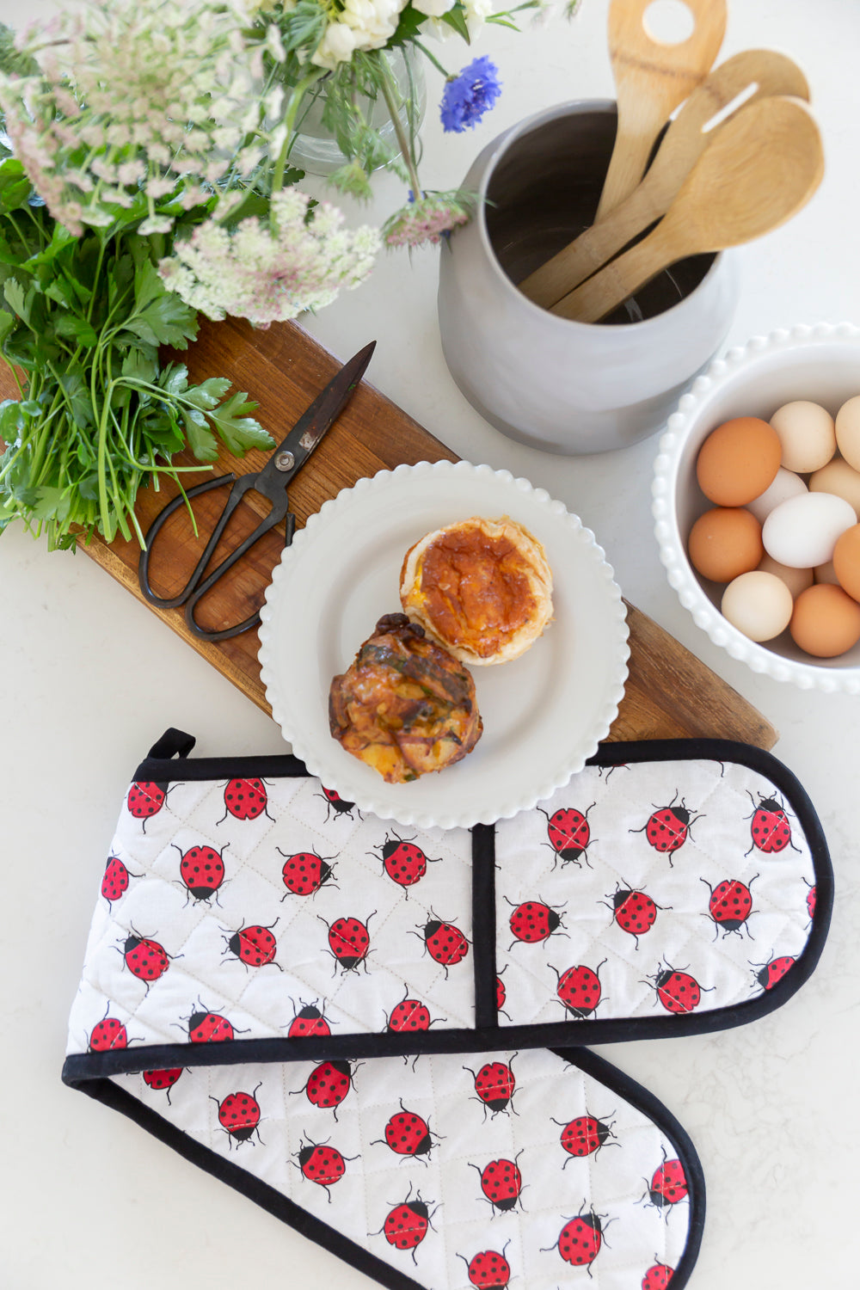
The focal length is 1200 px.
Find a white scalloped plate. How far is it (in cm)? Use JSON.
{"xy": [509, 694], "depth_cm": 65.8}
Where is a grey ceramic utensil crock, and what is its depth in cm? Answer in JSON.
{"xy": [542, 345], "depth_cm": 55.3}
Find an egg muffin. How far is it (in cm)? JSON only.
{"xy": [404, 703], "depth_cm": 60.4}
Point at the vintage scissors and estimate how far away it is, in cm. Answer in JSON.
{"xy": [262, 485], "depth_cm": 66.1}
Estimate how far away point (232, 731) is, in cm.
70.1
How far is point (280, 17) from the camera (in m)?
0.484
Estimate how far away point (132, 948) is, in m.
0.664
